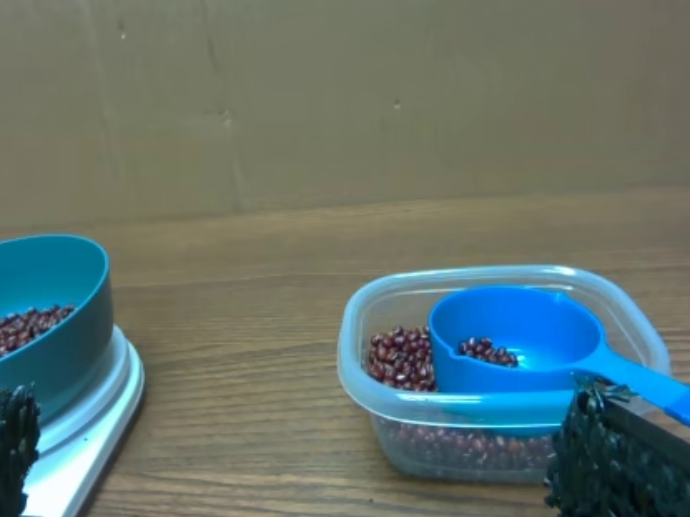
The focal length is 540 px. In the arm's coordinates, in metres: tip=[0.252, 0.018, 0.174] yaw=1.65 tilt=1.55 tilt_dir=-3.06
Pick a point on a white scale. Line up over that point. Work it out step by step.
White scale: pixel (83, 431)
Going straight down, the gripper lands: below the image
Gap right in the image ~ -0.153 m
Gap up in the image ~ 0.166 m
Image right, in the arm's axes = (cos(yaw), sin(yaw)) = (cos(1.65), sin(1.65)) = (-0.079, 0.997)
Image up, in the arm's axes = (-sin(yaw), cos(yaw)) = (-0.997, -0.079)
Move = gap right * image right + gap up * image up = -0.153 * (-0.079, 0.997) + 0.166 * (-0.997, -0.079) = (-0.153, -0.166) m
Goal = tip + move = (0.252, 0.018) + (-0.153, -0.166) = (0.099, -0.148) m
Length of the move = sqrt((-0.153)**2 + (-0.166)**2) = 0.226 m
Lined up to begin with (within 0.02 m)? 0.226 >= 0.02, so no
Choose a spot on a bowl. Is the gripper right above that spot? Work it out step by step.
Bowl: pixel (14, 275)
Going straight down, the gripper lands: below the image
Gap right in the image ~ -0.231 m
Gap up in the image ~ 0.272 m
Image right, in the arm's axes = (cos(yaw), sin(yaw)) = (cos(1.65), sin(1.65)) = (-0.079, 0.997)
Image up, in the arm's axes = (-sin(yaw), cos(yaw)) = (-0.997, -0.079)
Move = gap right * image right + gap up * image up = -0.231 * (-0.079, 0.997) + 0.272 * (-0.997, -0.079) = (-0.253, -0.252) m
Goal = tip + move = (0.252, 0.018) + (-0.253, -0.252) = (-0.001, -0.234) m
Length of the move = sqrt((-0.253)**2 + (-0.252)**2) = 0.357 m
Lined up (within 0.02 m)? 0.357 >= 0.02, so no
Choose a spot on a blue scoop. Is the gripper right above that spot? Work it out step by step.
Blue scoop: pixel (531, 320)
Going straight down, the gripper lands: below the image
Gap right in the image ~ 0.120 m
Gap up in the image ~ 0.193 m
Image right, in the arm's axes = (cos(yaw), sin(yaw)) = (cos(1.65), sin(1.65)) = (-0.079, 0.997)
Image up, in the arm's axes = (-sin(yaw), cos(yaw)) = (-0.997, -0.079)
Move = gap right * image right + gap up * image up = 0.120 * (-0.079, 0.997) + 0.193 * (-0.997, -0.079) = (-0.202, 0.104) m
Goal = tip + move = (0.252, 0.018) + (-0.202, 0.104) = (0.050, 0.122) m
Length of the move = sqrt((-0.202)**2 + 0.104**2) = 0.227 m
Lined up (within 0.02 m)? 0.227 >= 0.02, so no
